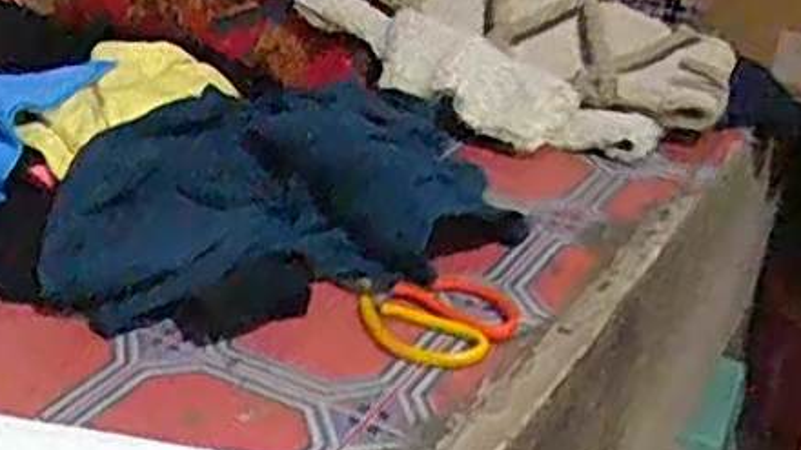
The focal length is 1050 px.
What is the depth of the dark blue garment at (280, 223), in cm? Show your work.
Edges: (40, 290), (481, 167)
Physical span ≈ 38.6 cm
Apparent span = √((481 - 40)² + (290 - 167)²) = 458 px
Depth = focal length × physical span / apparent span = 1050 × 38.6 / 458 = 88.5 cm
